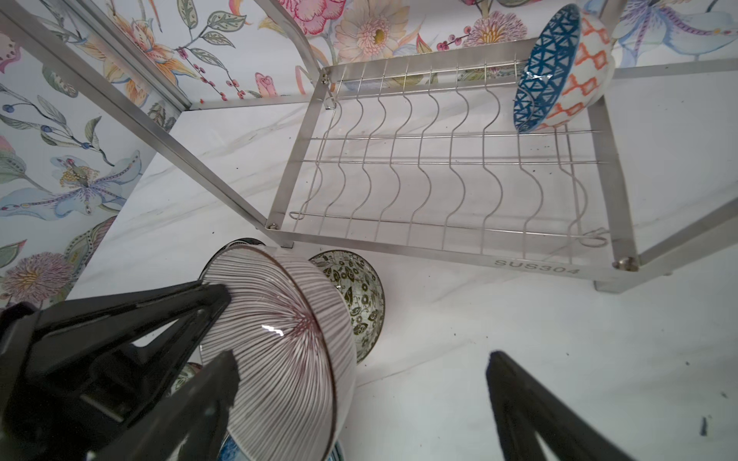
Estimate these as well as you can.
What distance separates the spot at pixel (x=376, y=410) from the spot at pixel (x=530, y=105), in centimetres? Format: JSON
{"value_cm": 38.4}
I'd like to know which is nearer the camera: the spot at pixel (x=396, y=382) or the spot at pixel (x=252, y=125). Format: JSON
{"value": "spot at pixel (x=396, y=382)"}
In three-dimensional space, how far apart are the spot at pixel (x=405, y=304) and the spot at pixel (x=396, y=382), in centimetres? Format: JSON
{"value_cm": 7.6}
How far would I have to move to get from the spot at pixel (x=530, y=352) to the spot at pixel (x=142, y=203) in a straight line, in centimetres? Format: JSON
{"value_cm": 70.0}
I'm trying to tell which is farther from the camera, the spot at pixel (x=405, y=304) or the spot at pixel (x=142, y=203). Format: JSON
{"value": "spot at pixel (x=142, y=203)"}
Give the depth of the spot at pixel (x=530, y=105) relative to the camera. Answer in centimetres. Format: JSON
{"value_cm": 32.7}
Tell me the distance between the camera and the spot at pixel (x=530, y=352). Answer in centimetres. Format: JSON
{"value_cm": 25.3}
